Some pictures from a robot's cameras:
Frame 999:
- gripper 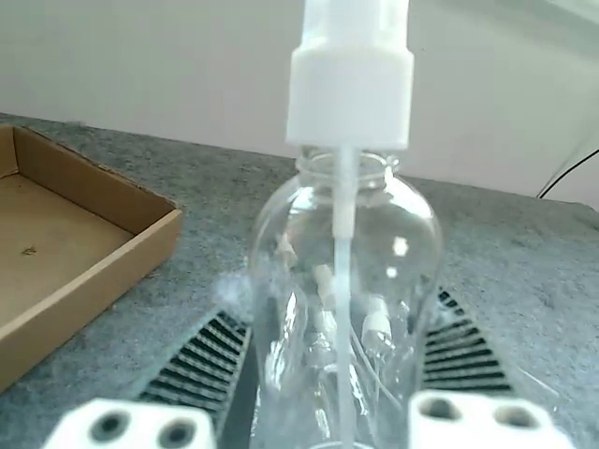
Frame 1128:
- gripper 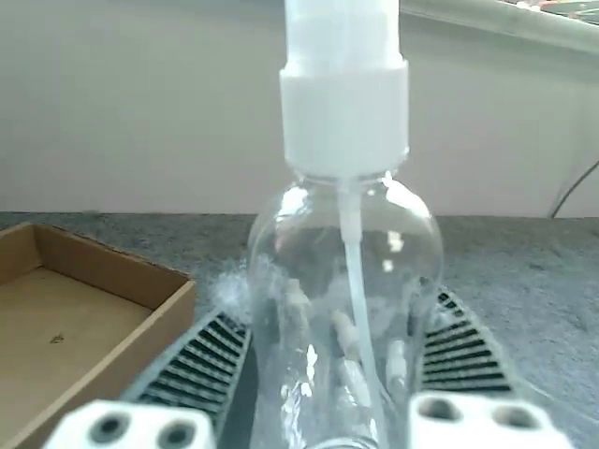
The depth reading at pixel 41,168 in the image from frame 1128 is 414 millimeters.
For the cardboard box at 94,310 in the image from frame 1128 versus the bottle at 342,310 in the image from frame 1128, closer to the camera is the bottle.
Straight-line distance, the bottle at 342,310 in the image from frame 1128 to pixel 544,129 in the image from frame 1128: 600 millimeters.
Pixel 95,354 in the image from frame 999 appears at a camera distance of 231 millimeters.
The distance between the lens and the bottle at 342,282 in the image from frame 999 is 81 millimeters.
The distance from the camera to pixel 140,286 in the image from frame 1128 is 318 millimeters.
